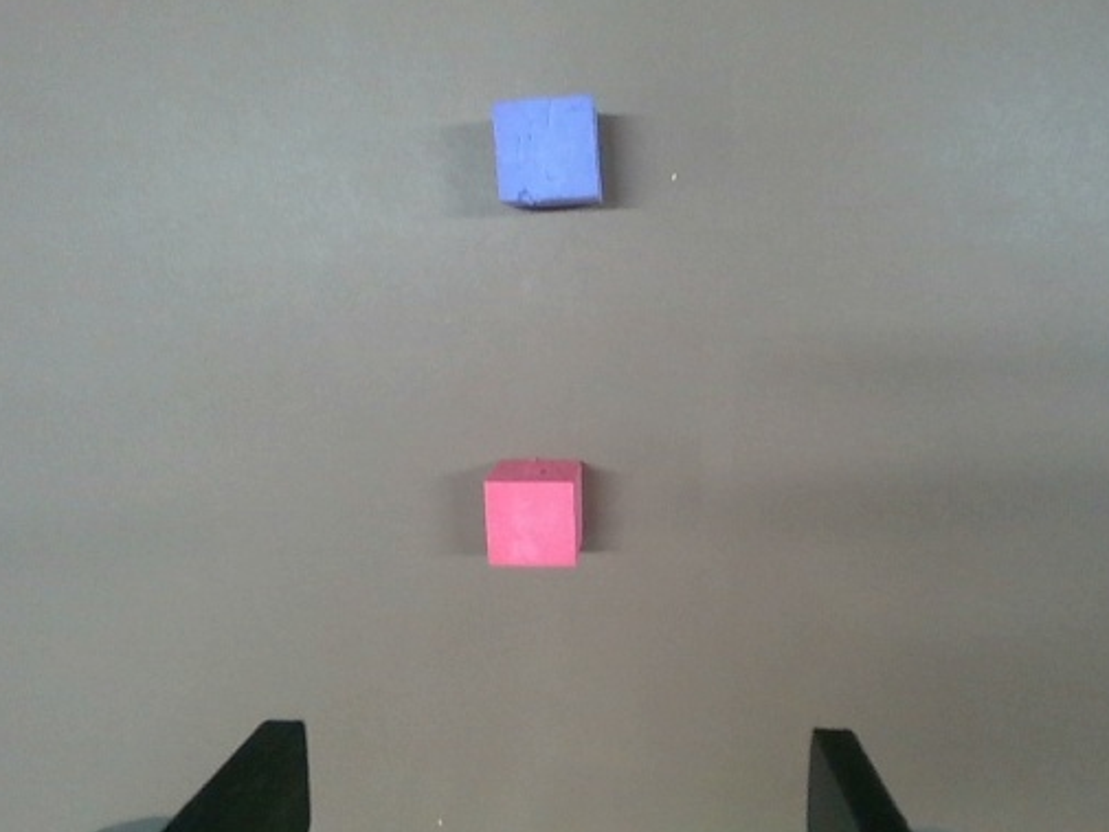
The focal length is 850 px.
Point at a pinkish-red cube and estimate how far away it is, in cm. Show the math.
Location: (532, 514)
Edge pixels: (533, 459), (533, 567)
Apparent size = 567 - 459 = 108 px
True size ≈ 7.5 cm
Distance = focal length * true size / apparent size = 850 * 7.5 / 108 = 59.0 cm
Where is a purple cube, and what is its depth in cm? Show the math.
Location: (545, 150)
Edge pixels: (544, 98), (551, 208)
Apparent size = sqrt((551 - 544)^2 + (208 - 98)^2) = 110 px
True size ≈ 6.3 cm
Distance = focal length * true size / apparent size = 850 * 6.3 / 110 = 48.7 cm
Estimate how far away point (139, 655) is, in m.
0.658
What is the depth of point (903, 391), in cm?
59.4
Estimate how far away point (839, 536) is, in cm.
61.8
